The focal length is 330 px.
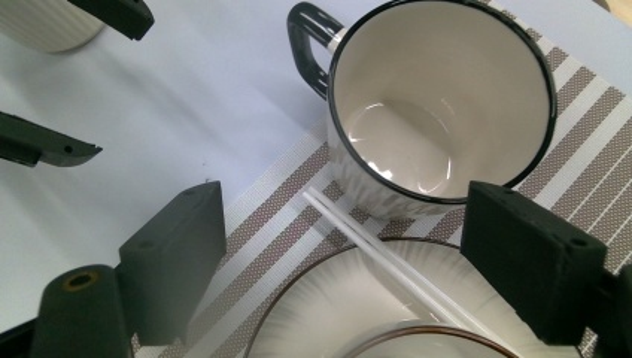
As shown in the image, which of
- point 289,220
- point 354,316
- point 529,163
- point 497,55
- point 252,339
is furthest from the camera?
point 289,220

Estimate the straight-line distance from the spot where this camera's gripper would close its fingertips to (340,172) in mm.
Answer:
58

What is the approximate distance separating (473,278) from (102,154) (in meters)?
0.256

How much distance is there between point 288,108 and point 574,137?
0.642ft

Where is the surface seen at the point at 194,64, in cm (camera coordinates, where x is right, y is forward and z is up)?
(-9.1, 24.2, 8.5)

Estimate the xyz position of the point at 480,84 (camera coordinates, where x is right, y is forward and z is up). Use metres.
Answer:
(0.083, 0.161, 0.047)

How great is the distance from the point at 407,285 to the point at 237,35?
21.1 centimetres

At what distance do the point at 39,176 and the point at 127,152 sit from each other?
65mm

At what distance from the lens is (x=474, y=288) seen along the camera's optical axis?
17.9 centimetres

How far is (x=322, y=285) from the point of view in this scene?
18.8 cm

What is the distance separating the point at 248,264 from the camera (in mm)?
209

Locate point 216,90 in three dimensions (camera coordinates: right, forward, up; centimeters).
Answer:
(-7.2, 23.7, 6.5)

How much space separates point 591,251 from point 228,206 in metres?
0.192

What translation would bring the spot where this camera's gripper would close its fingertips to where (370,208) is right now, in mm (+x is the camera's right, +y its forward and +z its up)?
(22, 70, -10)

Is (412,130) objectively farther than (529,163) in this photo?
Yes

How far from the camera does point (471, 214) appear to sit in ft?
0.298

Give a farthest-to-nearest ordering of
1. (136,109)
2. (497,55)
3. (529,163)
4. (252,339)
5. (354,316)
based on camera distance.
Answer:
(136,109)
(354,316)
(252,339)
(497,55)
(529,163)

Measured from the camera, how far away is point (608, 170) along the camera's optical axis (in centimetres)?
21.1

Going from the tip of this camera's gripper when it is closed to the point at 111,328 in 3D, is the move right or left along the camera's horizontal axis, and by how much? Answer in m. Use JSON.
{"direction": "left", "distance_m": 0.040}

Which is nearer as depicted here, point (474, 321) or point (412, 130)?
point (474, 321)

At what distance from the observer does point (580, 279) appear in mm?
62

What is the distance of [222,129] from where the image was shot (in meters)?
0.230

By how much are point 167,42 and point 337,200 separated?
0.178 m

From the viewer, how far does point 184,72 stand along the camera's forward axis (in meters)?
0.241

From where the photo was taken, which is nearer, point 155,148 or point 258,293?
point 258,293

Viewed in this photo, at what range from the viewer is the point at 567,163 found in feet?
0.699

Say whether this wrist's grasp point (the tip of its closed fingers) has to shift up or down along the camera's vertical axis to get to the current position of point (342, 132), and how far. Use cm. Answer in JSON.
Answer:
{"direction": "up", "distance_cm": 2.4}
